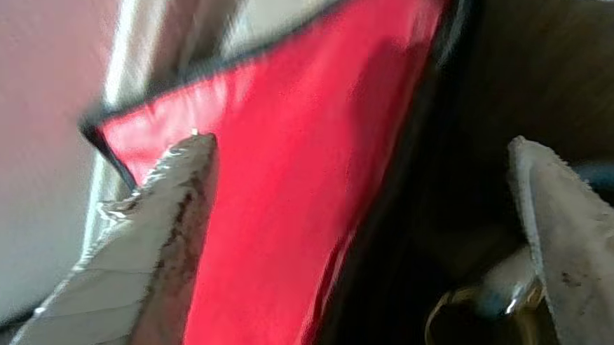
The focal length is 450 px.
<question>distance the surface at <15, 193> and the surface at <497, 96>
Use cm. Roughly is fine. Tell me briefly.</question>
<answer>Straight line: 38 centimetres.</answer>
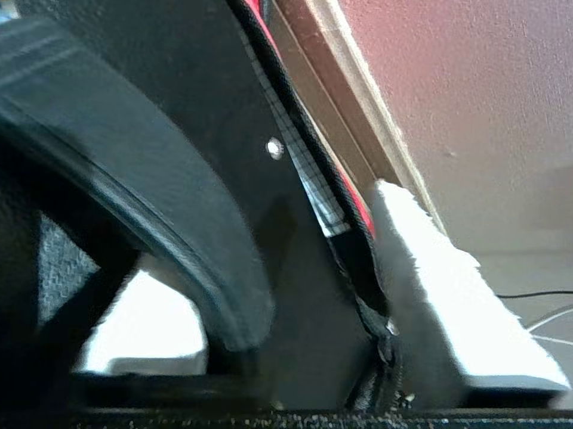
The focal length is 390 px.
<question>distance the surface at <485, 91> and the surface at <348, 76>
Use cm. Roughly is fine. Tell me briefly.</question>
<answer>Straight line: 12 centimetres.</answer>
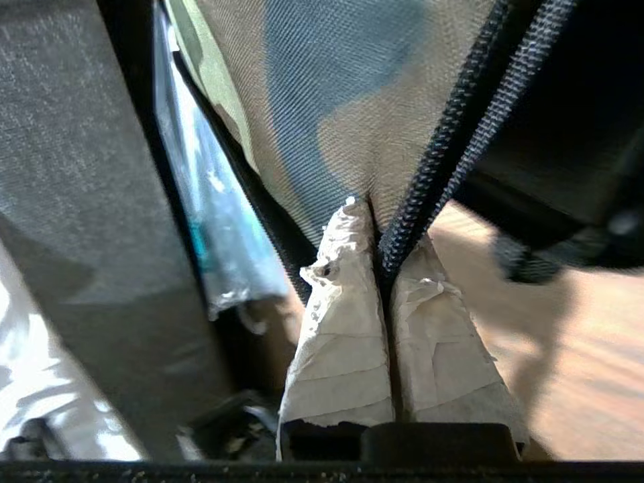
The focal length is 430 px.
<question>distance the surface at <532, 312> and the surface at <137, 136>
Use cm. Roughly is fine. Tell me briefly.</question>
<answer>Straight line: 57 centimetres.</answer>
